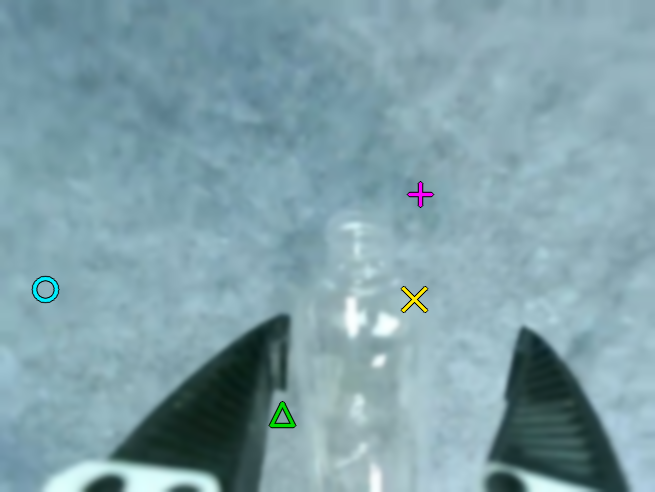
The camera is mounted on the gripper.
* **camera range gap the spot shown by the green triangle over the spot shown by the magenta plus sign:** 3 centimeters
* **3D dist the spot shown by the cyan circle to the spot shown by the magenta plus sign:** 13 centimeters
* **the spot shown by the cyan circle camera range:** 16 centimeters
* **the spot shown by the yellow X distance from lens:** 16 centimeters
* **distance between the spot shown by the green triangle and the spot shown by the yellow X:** 7 centimeters
